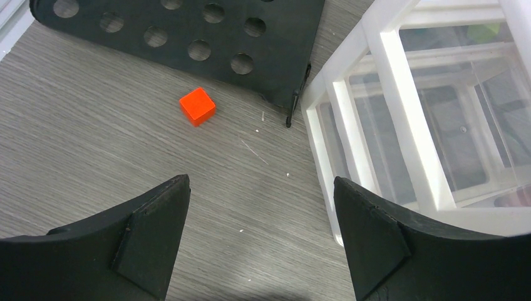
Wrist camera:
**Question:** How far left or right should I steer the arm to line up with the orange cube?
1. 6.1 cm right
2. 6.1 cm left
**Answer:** 2

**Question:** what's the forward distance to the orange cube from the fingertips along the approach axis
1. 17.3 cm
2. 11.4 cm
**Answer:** 2

